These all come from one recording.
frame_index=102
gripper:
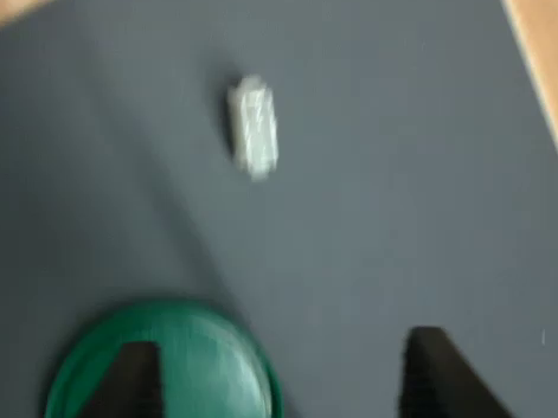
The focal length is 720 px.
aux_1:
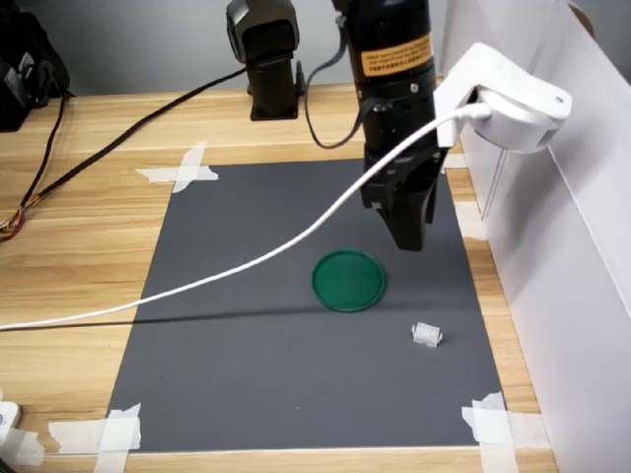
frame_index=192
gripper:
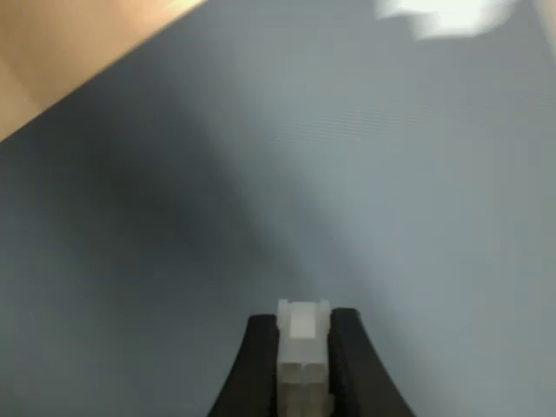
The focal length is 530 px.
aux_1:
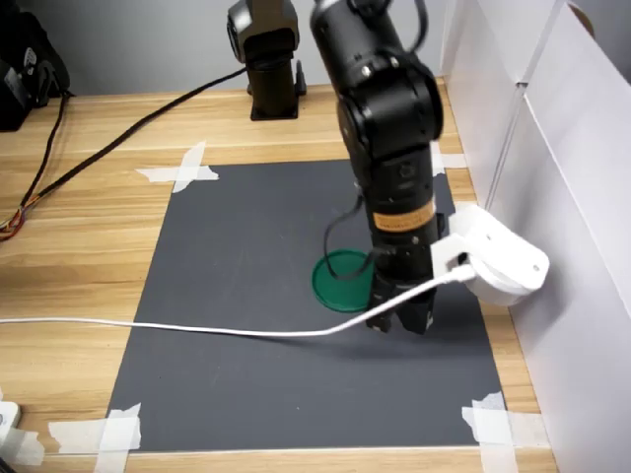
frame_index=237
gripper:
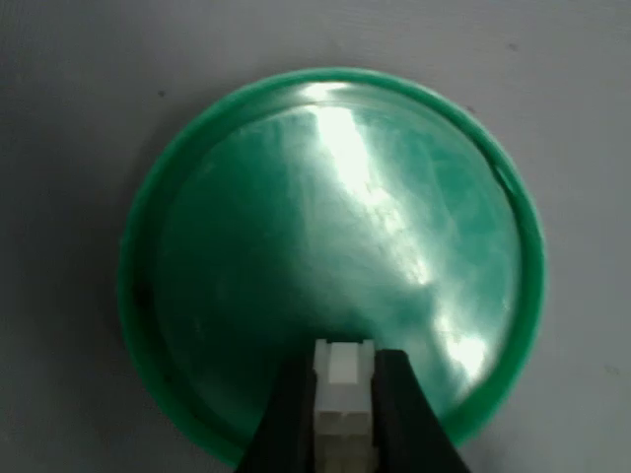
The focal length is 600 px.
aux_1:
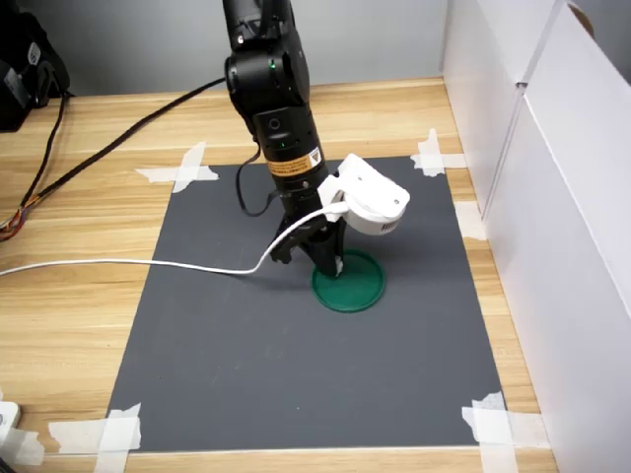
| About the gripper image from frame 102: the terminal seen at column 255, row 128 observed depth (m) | 0.25 |
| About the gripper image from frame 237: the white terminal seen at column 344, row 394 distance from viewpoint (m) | 0.10 |
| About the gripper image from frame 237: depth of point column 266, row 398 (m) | 0.13 |
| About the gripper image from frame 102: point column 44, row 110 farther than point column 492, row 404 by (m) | 0.15 |
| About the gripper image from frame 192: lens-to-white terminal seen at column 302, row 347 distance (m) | 0.10 |
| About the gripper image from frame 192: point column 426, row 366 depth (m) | 0.18 |
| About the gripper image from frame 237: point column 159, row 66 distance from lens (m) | 0.11 |
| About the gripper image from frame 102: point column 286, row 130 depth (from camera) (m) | 0.26 |
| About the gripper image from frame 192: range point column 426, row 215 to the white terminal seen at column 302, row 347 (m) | 0.08 |
